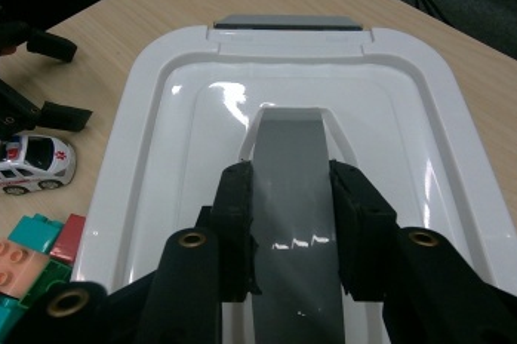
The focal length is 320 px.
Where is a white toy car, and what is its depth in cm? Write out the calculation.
Pixel: (27, 163)
Endpoints: (25, 135), (25, 192)
Size in the image = 192 − 135 = 57 px
Real size ≈ 4.9 cm
Depth = focal length × real size / size in the image = 320 × 4.9 / 57 = 27.5 cm
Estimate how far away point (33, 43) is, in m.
0.310
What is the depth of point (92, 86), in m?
0.330
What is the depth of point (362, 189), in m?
0.087
